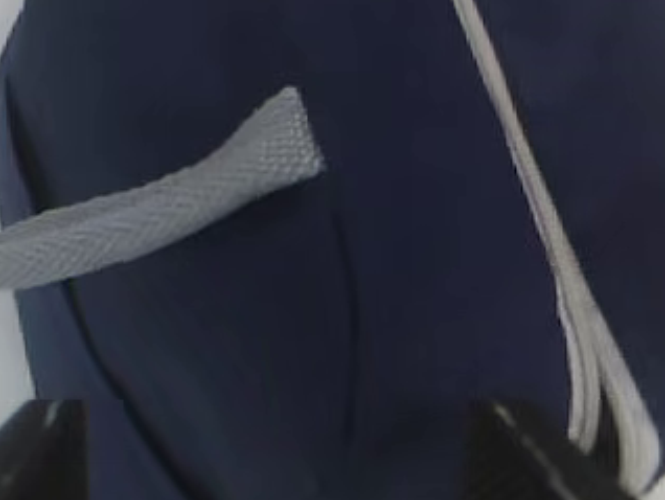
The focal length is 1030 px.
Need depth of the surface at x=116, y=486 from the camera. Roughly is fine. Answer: ~26 cm
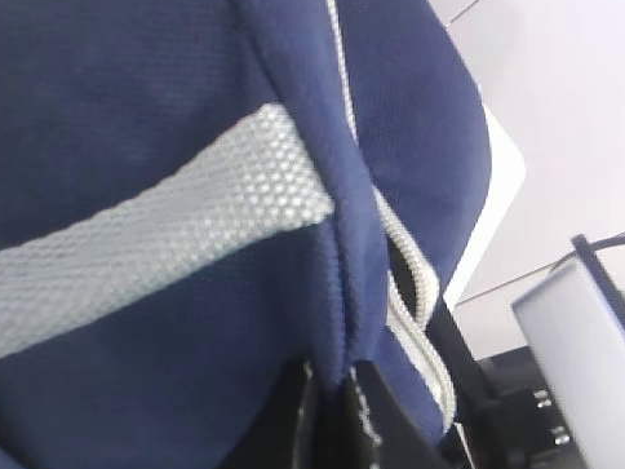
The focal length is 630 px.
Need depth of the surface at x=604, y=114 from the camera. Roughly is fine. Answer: ~81 cm
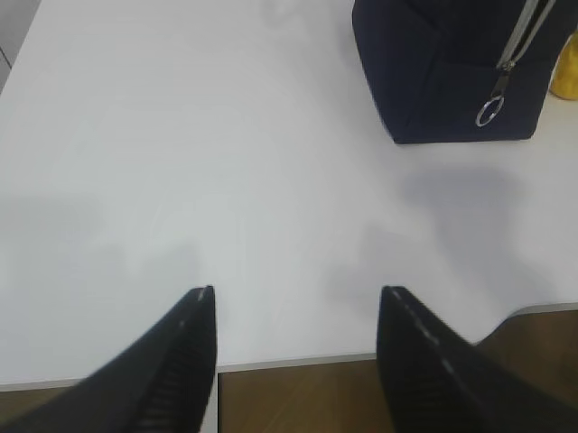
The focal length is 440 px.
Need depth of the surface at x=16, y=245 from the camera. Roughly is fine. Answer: ~31 cm
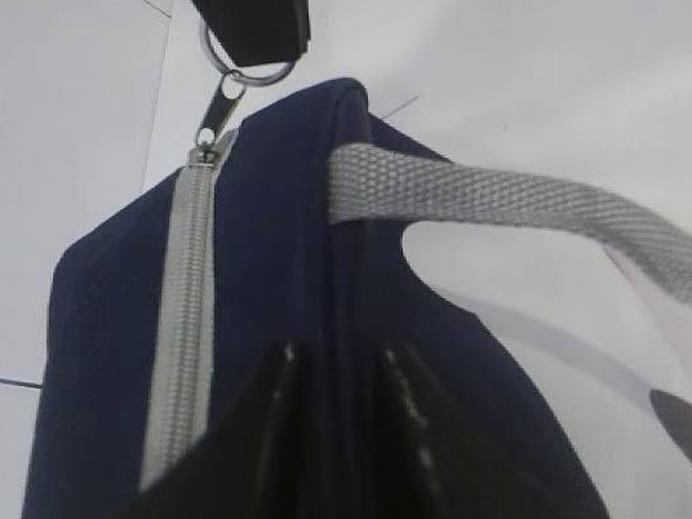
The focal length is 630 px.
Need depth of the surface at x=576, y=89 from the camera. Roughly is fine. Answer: ~33 cm
